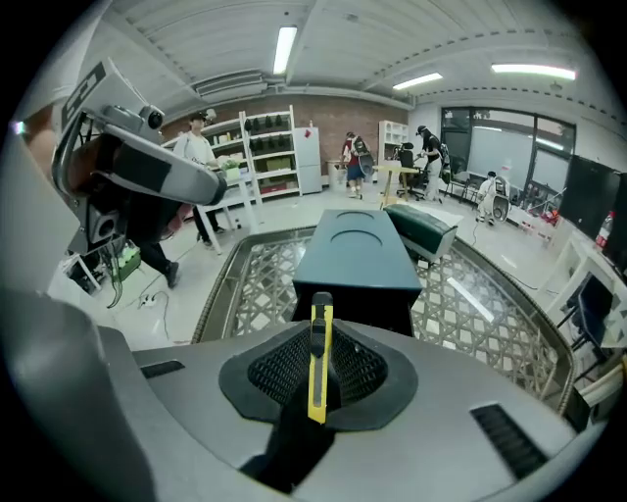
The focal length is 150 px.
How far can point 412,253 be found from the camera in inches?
11.76

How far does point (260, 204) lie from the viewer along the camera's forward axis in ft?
9.173

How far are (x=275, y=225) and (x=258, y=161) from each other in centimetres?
200.9

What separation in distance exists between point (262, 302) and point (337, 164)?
3.923 meters

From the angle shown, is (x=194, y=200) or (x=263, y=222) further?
(x=263, y=222)

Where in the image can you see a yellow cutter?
[315,343]

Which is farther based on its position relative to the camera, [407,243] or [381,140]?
[381,140]

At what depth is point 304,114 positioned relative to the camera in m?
2.880

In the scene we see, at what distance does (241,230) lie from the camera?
2.043 metres

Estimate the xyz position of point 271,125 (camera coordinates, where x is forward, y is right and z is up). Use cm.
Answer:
(240.4, -98.2, 254.2)

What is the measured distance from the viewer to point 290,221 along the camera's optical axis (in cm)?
220.5

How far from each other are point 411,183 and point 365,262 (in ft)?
11.976

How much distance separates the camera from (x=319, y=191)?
11.984 ft

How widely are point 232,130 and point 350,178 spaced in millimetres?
2915

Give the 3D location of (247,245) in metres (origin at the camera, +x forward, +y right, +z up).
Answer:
(0.388, -0.203, 0.013)

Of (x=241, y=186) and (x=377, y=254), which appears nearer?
(x=377, y=254)

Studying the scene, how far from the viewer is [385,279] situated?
160 mm

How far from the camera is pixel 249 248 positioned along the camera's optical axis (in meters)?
0.379
